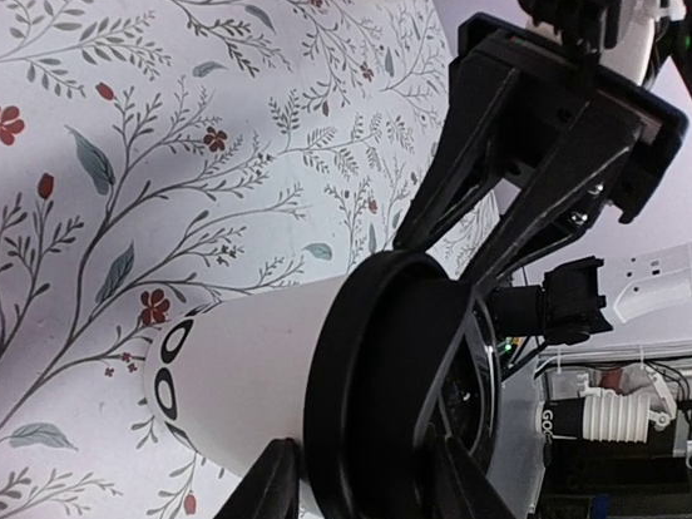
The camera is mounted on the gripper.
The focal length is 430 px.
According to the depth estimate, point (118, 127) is 15.7 centimeters from the camera.
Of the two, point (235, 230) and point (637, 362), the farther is point (637, 362).
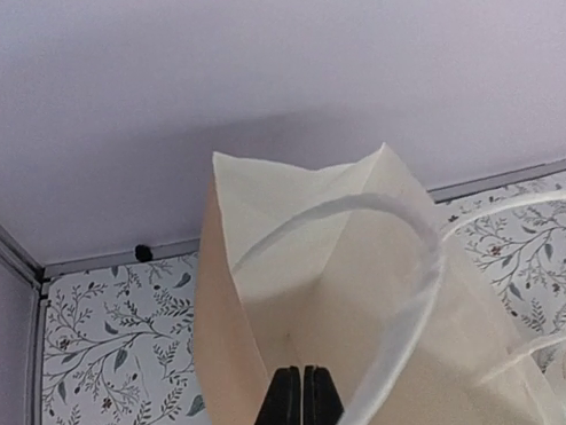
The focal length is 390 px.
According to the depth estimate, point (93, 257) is 53.8 centimeters from the camera.
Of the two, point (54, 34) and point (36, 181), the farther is point (36, 181).
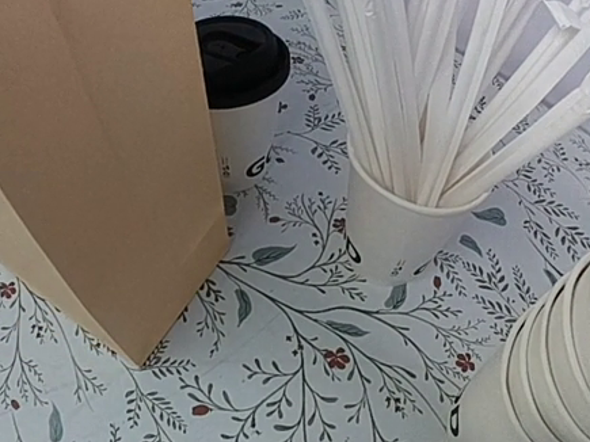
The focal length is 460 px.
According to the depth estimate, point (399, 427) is 26.8 centimeters from the camera.
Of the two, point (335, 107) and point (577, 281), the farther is point (335, 107).
